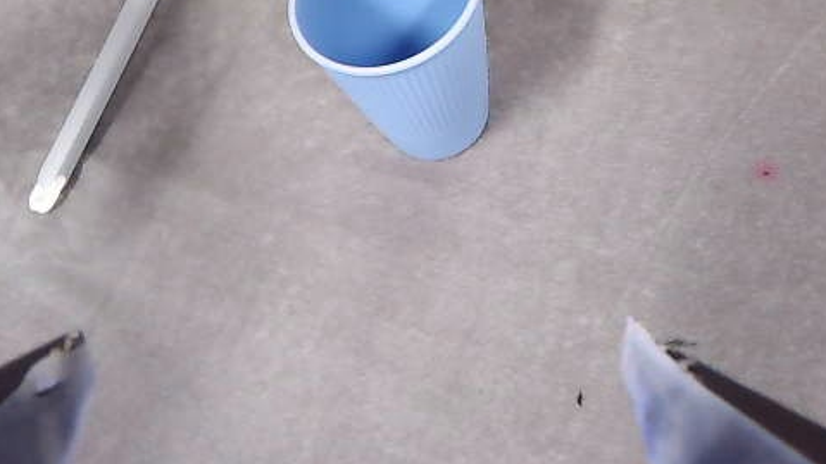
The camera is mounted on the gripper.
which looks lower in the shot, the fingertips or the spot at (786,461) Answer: the spot at (786,461)
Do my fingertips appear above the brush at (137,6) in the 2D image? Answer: no
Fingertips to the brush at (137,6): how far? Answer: 402 millimetres
